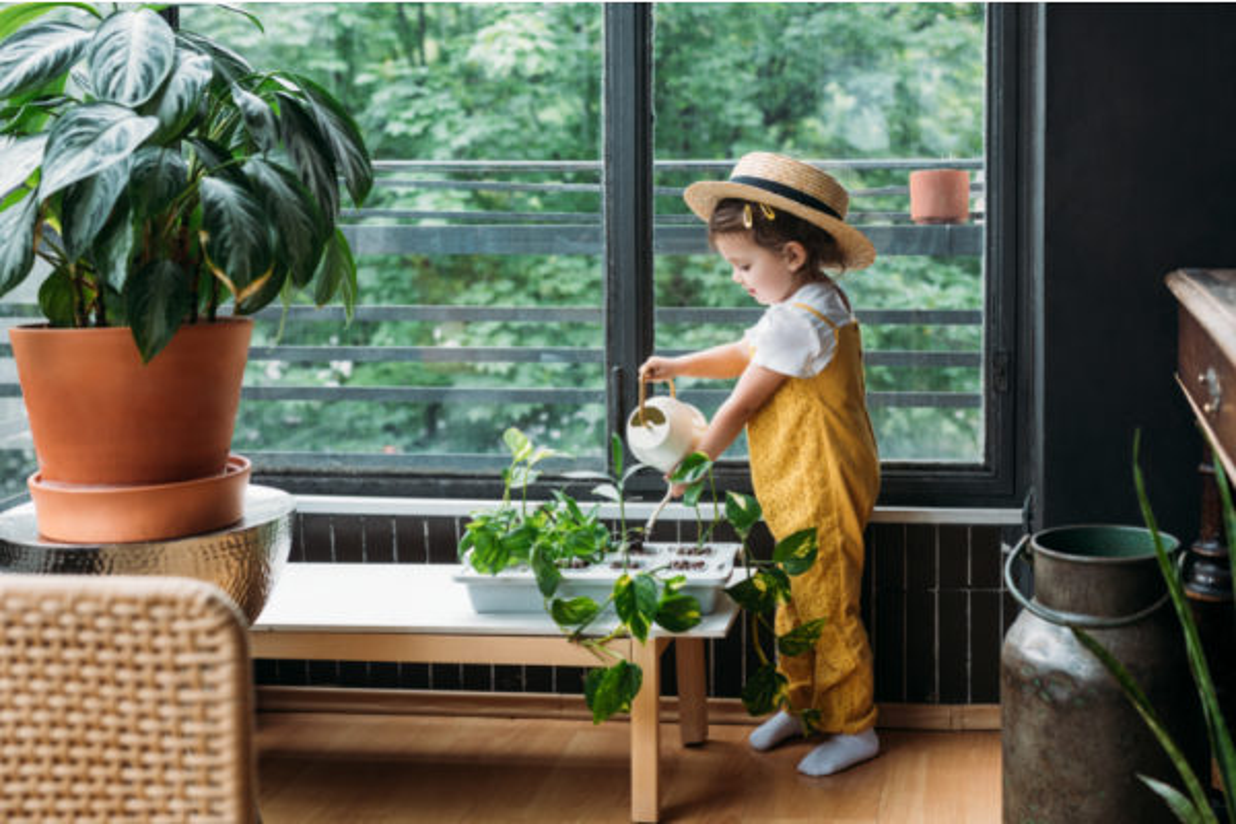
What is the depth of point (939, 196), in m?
2.420
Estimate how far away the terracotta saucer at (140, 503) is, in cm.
164.7
